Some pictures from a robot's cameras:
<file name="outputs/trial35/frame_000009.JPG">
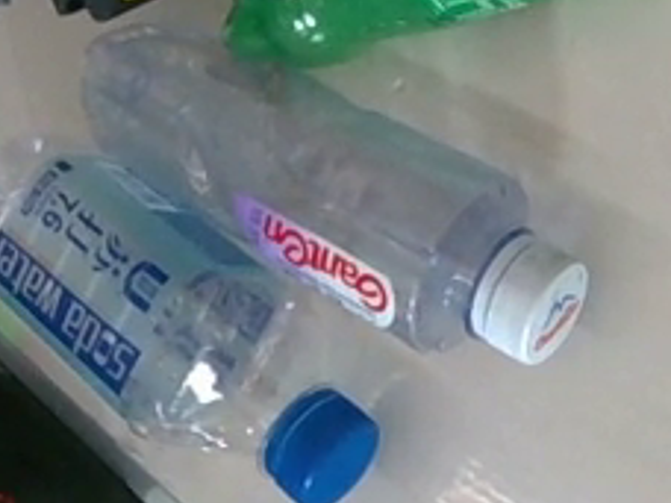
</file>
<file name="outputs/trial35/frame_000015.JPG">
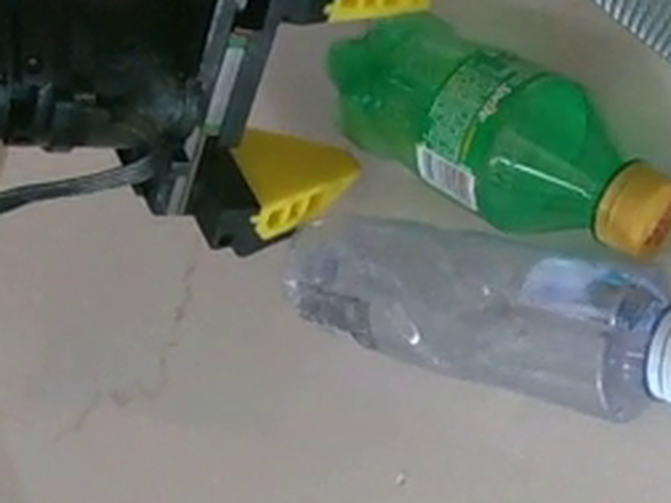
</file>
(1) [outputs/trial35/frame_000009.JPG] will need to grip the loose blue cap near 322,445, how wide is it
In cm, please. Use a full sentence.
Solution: For the loose blue cap near 322,445, the width is 3.2 cm.
